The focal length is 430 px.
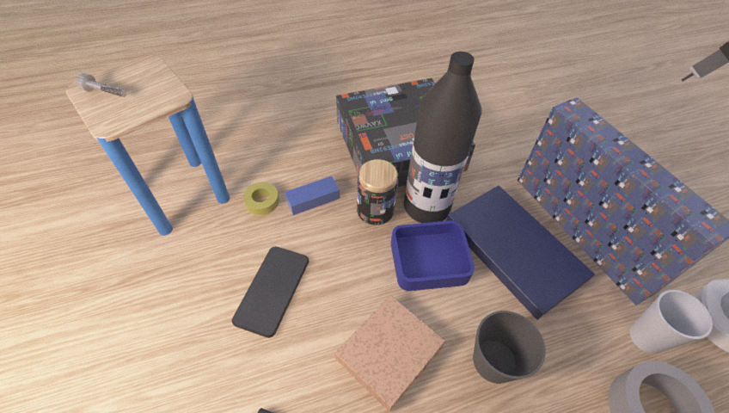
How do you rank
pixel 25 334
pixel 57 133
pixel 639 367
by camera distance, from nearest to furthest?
pixel 639 367 < pixel 25 334 < pixel 57 133

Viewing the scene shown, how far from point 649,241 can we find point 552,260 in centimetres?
13.8

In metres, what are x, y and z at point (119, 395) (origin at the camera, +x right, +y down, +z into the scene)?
(-0.335, 0.258, 0.585)

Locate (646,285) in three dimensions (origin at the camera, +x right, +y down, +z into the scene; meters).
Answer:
(0.428, 0.120, 0.650)

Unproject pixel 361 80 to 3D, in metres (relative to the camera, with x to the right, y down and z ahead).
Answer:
(-0.007, -0.297, 1.006)

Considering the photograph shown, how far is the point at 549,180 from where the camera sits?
752mm

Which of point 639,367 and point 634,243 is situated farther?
point 634,243

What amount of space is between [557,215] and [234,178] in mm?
602

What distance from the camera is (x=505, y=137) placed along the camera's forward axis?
90.5 centimetres

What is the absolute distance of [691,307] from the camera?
0.599 metres

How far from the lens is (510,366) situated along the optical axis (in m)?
0.618

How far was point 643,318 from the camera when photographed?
61.8 cm

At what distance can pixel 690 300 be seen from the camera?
59.6 centimetres

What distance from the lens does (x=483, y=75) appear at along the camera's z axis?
1.030 m

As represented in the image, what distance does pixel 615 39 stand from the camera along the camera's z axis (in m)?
1.138

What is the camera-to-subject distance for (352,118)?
82.1 cm

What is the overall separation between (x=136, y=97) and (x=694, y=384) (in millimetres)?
851

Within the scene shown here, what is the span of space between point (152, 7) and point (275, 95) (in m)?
0.525

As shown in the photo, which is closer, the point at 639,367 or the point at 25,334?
the point at 639,367

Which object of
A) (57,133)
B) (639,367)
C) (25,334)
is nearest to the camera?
(639,367)

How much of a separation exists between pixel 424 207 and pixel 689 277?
0.459 m

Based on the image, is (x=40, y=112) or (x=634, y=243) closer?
(x=634, y=243)

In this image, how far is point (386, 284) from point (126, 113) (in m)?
0.453
